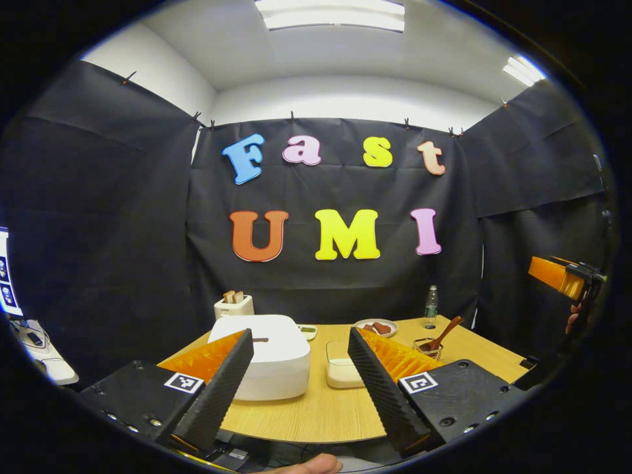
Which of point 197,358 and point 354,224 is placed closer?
point 197,358

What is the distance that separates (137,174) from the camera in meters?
0.652

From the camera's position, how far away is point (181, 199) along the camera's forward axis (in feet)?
3.015

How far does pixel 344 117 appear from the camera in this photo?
1.160 meters

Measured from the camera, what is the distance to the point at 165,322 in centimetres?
72.9

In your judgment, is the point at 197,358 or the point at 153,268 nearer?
the point at 197,358

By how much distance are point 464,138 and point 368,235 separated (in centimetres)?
114.5

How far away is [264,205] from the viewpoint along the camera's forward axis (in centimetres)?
103.5

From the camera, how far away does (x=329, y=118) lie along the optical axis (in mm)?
1094

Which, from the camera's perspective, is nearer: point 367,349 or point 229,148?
point 367,349

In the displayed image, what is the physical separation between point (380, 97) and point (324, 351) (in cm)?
180.7

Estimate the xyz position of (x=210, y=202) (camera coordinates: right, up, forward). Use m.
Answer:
(-0.560, 0.212, 1.005)

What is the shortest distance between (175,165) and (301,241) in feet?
2.701

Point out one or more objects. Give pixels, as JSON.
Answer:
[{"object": "wire-mesh chopstick holder", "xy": [428, 347]}, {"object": "pale wood-grain table", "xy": [309, 415]}]

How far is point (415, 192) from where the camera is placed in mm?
1054

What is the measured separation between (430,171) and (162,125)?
5.043 feet

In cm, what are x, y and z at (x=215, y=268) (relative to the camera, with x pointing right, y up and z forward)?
(-51.3, -18.0, 97.7)

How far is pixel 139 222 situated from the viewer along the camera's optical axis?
67.9 centimetres
